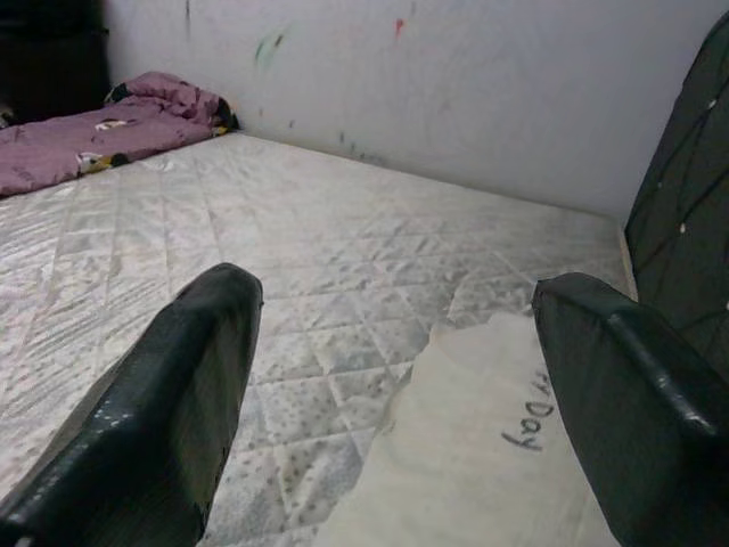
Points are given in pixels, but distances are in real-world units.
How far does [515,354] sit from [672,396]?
44.4cm

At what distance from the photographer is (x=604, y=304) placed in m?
0.079

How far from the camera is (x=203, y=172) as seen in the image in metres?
1.233

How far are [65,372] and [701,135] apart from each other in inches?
41.29

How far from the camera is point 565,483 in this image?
337 mm

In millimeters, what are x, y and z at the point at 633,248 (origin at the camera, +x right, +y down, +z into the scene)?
(587, -42, 1006)

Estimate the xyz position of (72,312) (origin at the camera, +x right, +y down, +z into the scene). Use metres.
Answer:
(-0.440, 0.067, 0.695)

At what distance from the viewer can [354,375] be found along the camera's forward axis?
0.644m

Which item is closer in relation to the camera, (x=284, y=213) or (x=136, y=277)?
(x=136, y=277)

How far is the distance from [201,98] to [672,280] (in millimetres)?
1382

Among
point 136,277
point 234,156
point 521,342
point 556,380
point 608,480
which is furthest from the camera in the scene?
point 234,156

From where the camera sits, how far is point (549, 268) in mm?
953

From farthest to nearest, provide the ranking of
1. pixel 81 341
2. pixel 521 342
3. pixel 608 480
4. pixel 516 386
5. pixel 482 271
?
pixel 482 271
pixel 81 341
pixel 521 342
pixel 516 386
pixel 608 480

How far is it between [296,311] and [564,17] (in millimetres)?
917

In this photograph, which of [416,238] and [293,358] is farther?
[416,238]

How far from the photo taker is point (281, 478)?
50.1cm

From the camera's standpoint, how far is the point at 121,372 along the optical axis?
61 millimetres

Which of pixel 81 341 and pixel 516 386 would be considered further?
pixel 81 341

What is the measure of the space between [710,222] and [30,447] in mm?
896

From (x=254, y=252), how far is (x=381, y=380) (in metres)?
0.396

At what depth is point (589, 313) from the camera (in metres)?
0.079

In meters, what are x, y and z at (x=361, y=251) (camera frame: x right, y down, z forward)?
(-0.006, -0.035, 0.944)

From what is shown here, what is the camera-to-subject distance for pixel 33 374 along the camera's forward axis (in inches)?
23.18
